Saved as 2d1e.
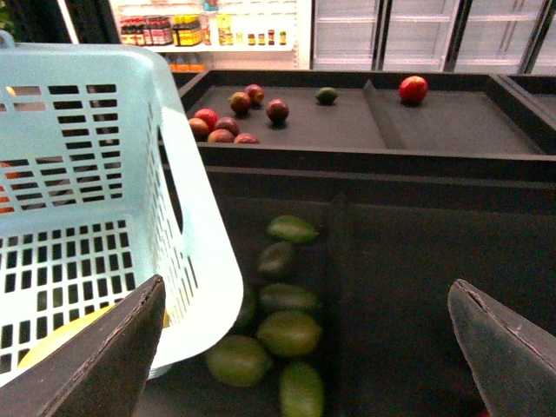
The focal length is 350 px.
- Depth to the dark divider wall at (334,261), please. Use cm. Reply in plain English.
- The dark divider wall at (334,261) sits 63.5 centimetres from the camera.
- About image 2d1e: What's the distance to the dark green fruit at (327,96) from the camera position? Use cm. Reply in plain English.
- The dark green fruit at (327,96) sits 123.6 centimetres from the camera.
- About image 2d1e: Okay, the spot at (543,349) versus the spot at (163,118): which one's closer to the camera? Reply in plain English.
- For the spot at (543,349) versus the spot at (163,118), closer to the camera is the spot at (543,349).
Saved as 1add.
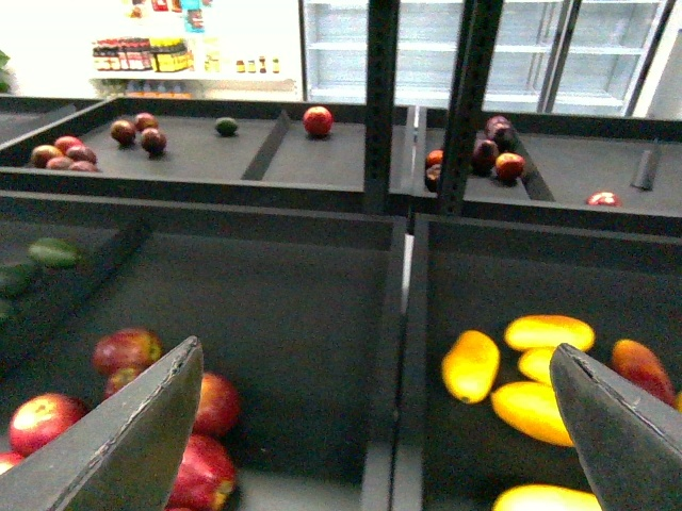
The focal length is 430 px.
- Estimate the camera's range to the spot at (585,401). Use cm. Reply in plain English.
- From the lens, the spot at (585,401) is about 8.7 centimetres away.
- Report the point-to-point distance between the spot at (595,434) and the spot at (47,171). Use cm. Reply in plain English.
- The vector from the spot at (595,434) to the spot at (47,171) has a length of 122.8 centimetres.
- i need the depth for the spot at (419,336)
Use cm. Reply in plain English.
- The camera's distance to the spot at (419,336) comes out to 57.3 centimetres.
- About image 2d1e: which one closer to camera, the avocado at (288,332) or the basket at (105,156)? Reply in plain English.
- Between the avocado at (288,332) and the basket at (105,156), the one that comes first in depth is the basket.
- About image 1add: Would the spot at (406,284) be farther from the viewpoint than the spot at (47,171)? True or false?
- False
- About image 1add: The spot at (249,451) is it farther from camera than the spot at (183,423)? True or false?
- True
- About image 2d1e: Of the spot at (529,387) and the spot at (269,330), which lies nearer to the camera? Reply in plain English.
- The spot at (529,387) and the spot at (269,330) differ in depth, and the closer of them is the spot at (529,387).
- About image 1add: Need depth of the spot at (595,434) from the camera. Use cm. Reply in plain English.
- Along the camera's viewing axis, the spot at (595,434) is 8.5 centimetres out.
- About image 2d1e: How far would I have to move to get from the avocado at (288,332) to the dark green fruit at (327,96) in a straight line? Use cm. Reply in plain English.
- The distance from the avocado at (288,332) to the dark green fruit at (327,96) is 97.7 centimetres.
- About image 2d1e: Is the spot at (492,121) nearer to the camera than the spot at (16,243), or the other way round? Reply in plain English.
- Of the spot at (16,243) and the spot at (492,121), the lower depth value goes to the spot at (16,243).
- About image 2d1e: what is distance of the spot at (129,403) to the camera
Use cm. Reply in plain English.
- The range from the camera to the spot at (129,403) is 8.2 centimetres.
